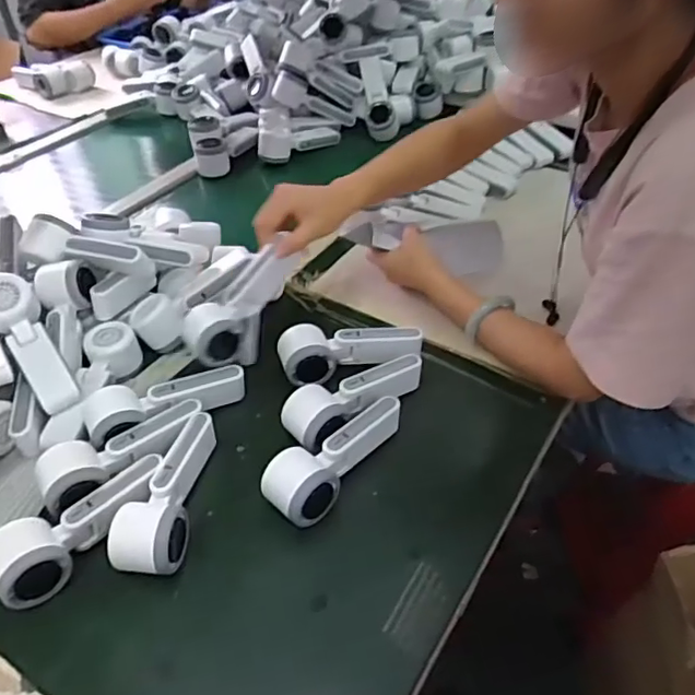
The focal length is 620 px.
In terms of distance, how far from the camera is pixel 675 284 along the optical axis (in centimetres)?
52.8

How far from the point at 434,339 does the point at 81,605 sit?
48.7cm

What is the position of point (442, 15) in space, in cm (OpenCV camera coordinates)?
(18.6, -65.4, 122.5)

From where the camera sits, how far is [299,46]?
1.215 m

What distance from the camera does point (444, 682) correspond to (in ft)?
4.543

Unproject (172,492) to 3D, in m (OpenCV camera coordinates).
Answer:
(-0.165, 0.136, 0.584)

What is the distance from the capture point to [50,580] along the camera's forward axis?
531mm

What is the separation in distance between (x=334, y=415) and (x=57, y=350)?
0.321m

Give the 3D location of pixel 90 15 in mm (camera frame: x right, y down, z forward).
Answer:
(-677, -872, 1635)

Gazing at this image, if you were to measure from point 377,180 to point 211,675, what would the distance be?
1.746 feet

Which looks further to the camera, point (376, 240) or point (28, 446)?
point (376, 240)

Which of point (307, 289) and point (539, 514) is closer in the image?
point (307, 289)

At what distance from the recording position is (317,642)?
1.686 ft

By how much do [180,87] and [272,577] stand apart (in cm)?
106.7

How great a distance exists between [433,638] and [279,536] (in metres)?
0.167

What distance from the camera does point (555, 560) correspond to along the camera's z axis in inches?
49.31

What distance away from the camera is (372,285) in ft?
2.760

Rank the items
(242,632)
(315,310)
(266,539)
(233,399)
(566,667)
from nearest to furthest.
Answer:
(242,632) < (266,539) < (233,399) < (315,310) < (566,667)

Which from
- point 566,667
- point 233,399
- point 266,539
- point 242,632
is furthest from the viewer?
point 566,667

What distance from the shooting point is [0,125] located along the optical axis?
133.5 centimetres

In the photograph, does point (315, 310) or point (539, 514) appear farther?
point (539, 514)

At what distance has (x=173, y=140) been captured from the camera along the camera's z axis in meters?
1.354

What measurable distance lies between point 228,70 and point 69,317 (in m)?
0.784
